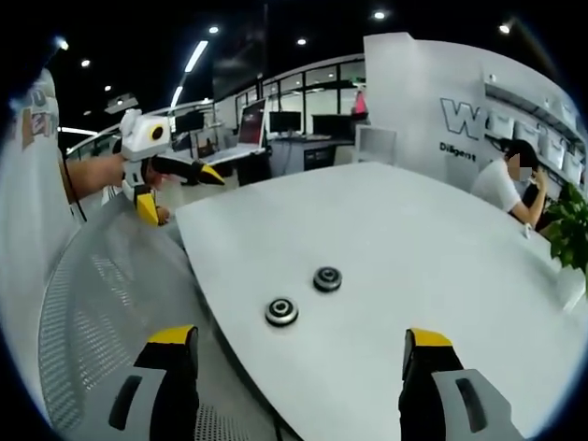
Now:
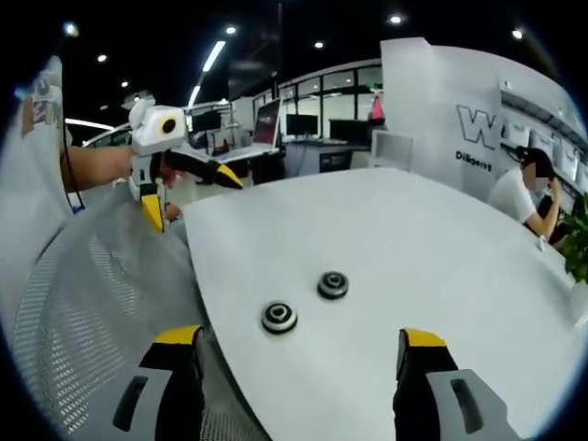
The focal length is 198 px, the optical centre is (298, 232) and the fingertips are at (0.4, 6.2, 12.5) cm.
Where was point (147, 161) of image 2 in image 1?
[137, 166]
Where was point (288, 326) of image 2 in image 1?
[290, 319]
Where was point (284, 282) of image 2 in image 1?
[279, 279]
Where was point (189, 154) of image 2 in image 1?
[174, 158]
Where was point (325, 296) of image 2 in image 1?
[321, 290]
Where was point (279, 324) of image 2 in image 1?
[281, 318]
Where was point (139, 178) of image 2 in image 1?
[133, 180]
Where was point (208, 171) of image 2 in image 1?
[193, 172]
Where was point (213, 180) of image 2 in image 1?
[197, 180]
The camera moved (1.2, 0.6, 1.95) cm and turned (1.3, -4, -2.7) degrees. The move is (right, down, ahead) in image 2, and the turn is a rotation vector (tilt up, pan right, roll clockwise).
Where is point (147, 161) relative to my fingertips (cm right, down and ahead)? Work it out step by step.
In image 1: (137, 166)
Lens distortion: too large to triangulate
Depth by eye ~ 19.6 cm
Right of the camera ~ -20.4 cm
Down from the camera ~ -9.6 cm
Offset = (right, down, depth) - fingertips = (-20.4, -9.6, 19.6) - (0.4, 6.2, 12.5) = (-20.8, -15.8, 7.1) cm
Between the fingers? no
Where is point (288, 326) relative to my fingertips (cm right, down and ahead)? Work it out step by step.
In image 1: (290, 319)
Lens distortion: small
With the camera's turn undone = (290, 319) rotated by (-1.3, 4, 2.7) degrees = (300, 324)
Shift in x = 300 - 288 = 12 px
Pixels from centre = 300 - 298 = 2 px
Depth = (focal length * move right - pixels from centre * move ahead) / shift = (198 * 1.2 - 2 * 1.95) / 12 = (237.6 - 3.9) / 12 = 233.7 / 12 = 19.5 cm
Right of the camera ~ -1.1 cm
Down from the camera ~ 10.0 cm
Offset = (right, down, depth) - fingertips = (-1.1, 10.0, 19.5) - (0.4, 6.2, 12.5) = (-1.5, 3.8, 7.0) cm
Between the fingers? no
